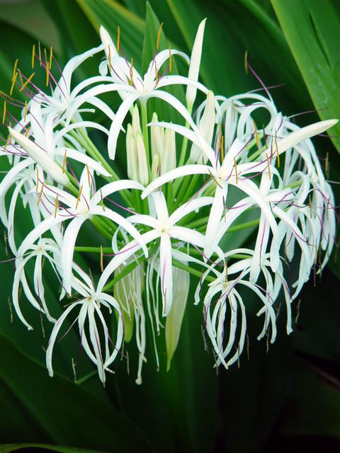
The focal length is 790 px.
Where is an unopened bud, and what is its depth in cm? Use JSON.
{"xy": [205, 129], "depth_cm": 64.6}
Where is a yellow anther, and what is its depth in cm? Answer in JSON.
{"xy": [277, 151], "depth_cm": 63.9}
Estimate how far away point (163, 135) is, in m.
0.670
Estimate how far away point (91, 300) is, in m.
0.635
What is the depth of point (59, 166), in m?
0.629
